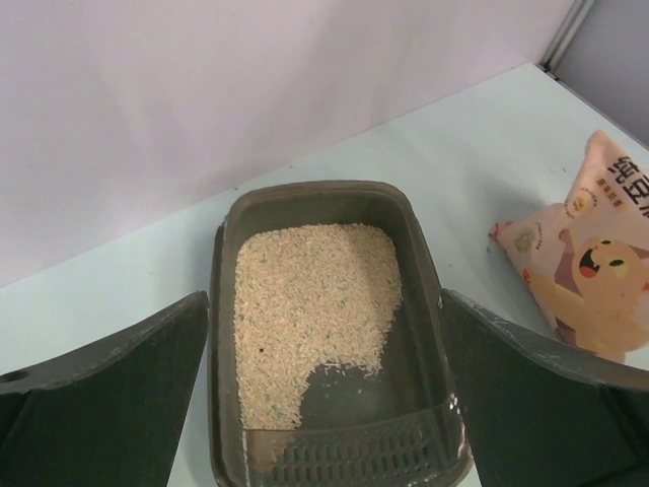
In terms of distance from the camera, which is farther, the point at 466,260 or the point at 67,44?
the point at 466,260

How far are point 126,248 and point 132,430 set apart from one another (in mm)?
507

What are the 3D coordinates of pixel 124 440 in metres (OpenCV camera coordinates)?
(-0.045, 0.043, 0.087)

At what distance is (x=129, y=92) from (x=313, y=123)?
26.3 cm

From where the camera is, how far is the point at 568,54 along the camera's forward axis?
2.634 ft

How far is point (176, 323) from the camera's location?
0.117 metres

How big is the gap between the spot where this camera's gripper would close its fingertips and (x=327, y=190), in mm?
341

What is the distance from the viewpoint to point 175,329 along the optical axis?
116 mm

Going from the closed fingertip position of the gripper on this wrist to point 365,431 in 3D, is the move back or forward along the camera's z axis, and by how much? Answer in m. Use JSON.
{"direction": "forward", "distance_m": 0.235}

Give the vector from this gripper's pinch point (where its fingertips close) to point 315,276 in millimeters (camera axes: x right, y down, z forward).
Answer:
(-14, 22, 379)

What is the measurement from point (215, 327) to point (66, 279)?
0.816ft

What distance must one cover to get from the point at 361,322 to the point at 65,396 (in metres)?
0.449

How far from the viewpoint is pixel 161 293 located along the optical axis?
1.676 feet

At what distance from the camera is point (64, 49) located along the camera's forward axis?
0.337 m

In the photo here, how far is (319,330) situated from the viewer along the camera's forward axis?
493 mm

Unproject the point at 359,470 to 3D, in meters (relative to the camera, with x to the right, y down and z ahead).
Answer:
(0.029, 0.205, 0.361)

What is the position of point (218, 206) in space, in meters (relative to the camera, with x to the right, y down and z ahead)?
(-0.161, -0.059, 0.583)

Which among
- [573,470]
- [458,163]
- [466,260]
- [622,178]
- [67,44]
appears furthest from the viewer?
[458,163]

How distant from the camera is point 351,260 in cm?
54.4

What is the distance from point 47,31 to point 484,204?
566 mm

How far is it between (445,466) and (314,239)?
315mm

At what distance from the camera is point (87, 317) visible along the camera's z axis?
490mm

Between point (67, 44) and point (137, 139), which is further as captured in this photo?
point (137, 139)

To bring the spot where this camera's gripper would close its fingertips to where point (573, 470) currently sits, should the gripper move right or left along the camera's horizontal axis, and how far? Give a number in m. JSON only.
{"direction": "right", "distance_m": 0.046}

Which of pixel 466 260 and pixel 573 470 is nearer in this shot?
pixel 573 470

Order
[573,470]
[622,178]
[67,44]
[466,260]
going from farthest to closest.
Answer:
[466,260], [622,178], [67,44], [573,470]

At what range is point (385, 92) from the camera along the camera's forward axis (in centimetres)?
62.6
